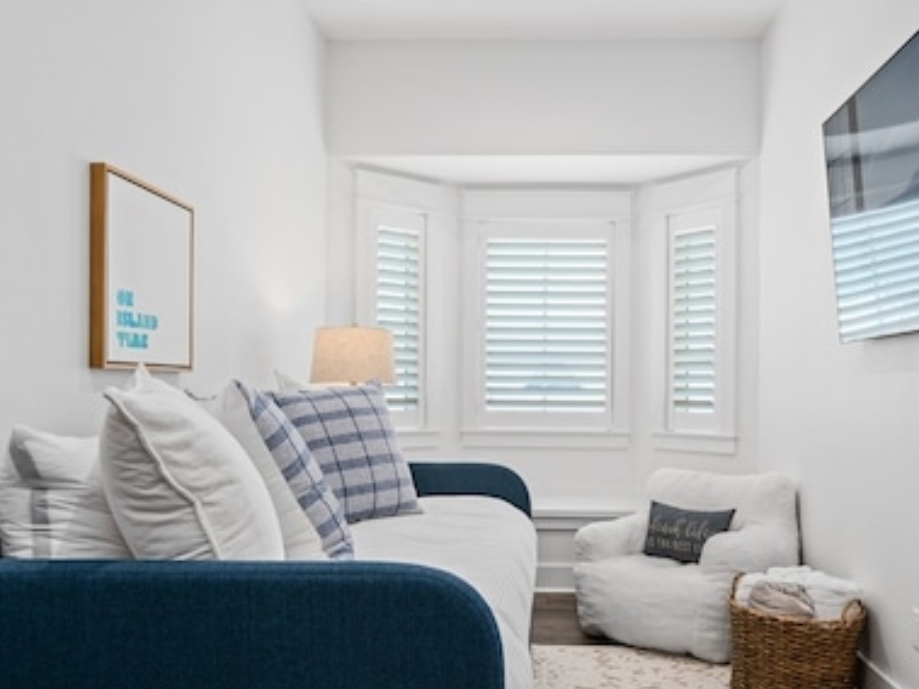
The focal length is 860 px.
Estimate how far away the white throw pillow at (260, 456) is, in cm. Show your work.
Edges: (221, 387), (308, 560)
True span ≈ 43.4 cm
Span in the image = √((308 − 221)² + (560 − 387)²) = 194 px
Distance from the camera = focal length × true span ÷ span in the image = 860 × 43.4 ÷ 194 = 192.4 cm
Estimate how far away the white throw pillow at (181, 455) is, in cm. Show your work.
Edges: (143, 372), (234, 561)
True span ≈ 33.9 cm
Span in the image = √((234 − 143)² + (561 − 372)²) = 210 px
Distance from the camera = focal length × true span ÷ span in the image = 860 × 33.9 ÷ 210 = 138.8 cm
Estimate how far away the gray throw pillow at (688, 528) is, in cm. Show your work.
Edges: (646, 520), (730, 529)
True span ≈ 36.5 cm
Span in the image = √((730 − 646)² + (529 − 520)²) = 84 px
Distance from the camera = focal length × true span ÷ span in the image = 860 × 36.5 ÷ 84 = 373.7 cm
